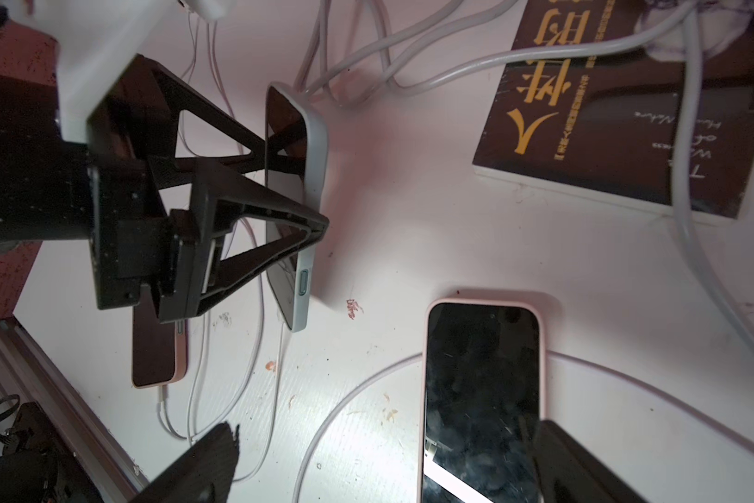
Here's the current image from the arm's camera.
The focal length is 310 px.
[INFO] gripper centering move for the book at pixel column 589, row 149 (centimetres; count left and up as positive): (-13.3, 5.9)
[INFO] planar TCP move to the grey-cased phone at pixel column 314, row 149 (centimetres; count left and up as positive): (3.4, 6.5)
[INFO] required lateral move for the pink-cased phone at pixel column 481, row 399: right
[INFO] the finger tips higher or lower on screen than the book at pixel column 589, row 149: lower
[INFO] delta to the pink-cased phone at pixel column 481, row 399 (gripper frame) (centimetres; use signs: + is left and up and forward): (-6.3, -7.2, 7.8)
